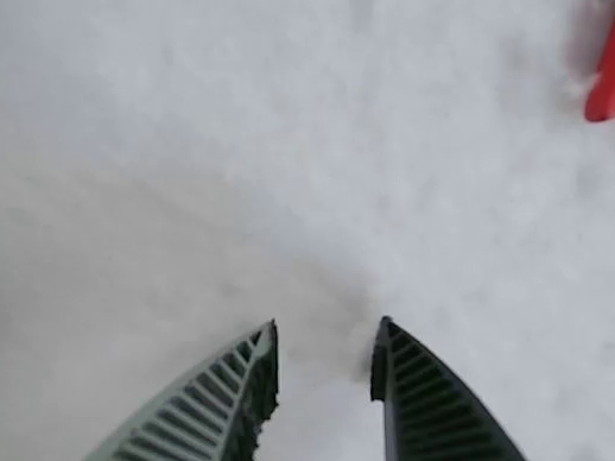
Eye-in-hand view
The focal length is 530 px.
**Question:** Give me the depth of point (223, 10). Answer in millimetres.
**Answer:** about 106 mm

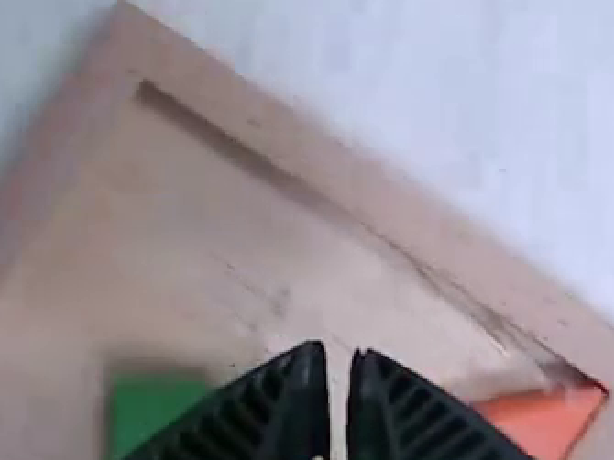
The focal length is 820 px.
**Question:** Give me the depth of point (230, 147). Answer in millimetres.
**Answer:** about 144 mm

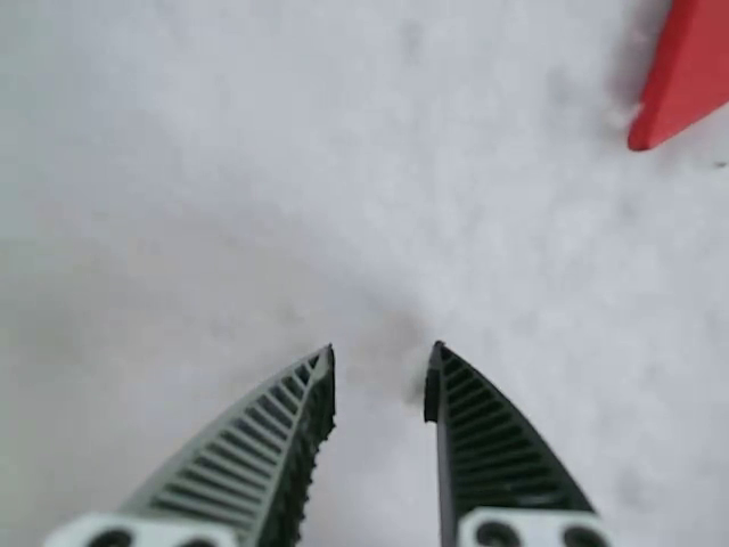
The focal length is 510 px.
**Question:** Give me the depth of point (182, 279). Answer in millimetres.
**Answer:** about 121 mm

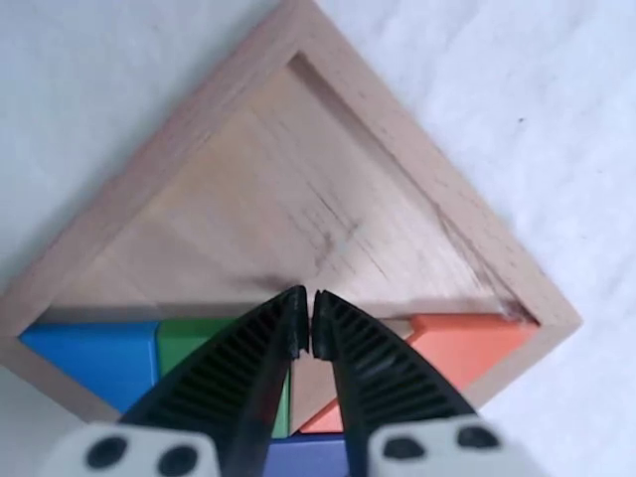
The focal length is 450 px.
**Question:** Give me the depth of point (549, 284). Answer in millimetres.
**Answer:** about 122 mm

